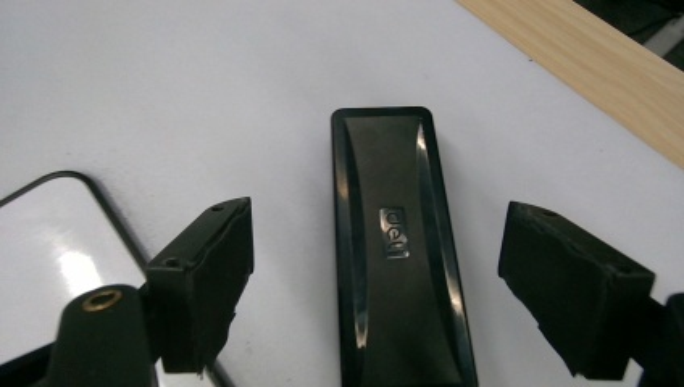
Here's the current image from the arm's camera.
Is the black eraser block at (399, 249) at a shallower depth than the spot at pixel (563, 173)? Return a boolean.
True

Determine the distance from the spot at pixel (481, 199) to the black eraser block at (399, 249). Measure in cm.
Around 6.5 cm, point to point.

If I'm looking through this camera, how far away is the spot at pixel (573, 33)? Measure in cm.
Maybe 23.0 cm.

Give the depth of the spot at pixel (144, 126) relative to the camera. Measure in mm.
About 194 mm from the camera.

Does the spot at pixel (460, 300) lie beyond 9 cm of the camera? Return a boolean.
True

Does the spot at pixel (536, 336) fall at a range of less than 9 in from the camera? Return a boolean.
True

